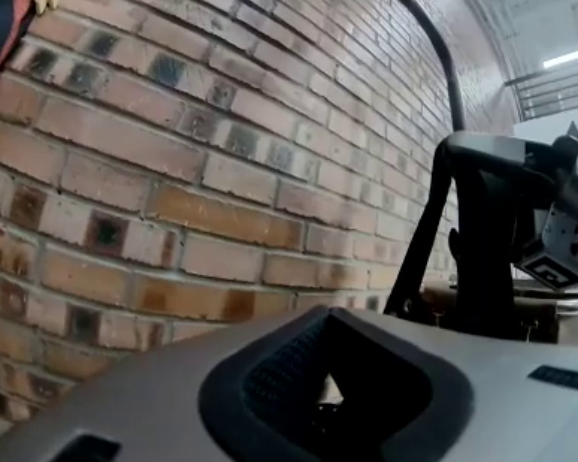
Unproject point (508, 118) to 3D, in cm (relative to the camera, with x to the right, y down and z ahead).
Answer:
(296.0, -145.2, 194.6)

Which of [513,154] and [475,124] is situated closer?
[513,154]

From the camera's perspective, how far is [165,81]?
279 millimetres

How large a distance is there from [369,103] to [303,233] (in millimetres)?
376

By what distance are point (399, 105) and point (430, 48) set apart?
1.935ft

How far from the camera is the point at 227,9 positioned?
0.30 metres

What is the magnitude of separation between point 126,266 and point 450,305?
0.58 metres

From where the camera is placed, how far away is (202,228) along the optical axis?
0.32 metres

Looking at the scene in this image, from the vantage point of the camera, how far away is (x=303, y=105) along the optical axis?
39.4cm

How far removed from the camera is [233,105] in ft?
1.09

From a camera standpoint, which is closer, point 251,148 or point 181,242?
point 181,242

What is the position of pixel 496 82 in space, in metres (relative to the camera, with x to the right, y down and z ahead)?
(2.579, -1.812, 1.721)

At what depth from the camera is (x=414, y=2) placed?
0.23 metres

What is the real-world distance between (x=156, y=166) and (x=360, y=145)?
407 millimetres

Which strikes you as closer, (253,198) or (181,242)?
(181,242)

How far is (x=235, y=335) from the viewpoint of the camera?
9.1 cm

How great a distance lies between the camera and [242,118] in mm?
341
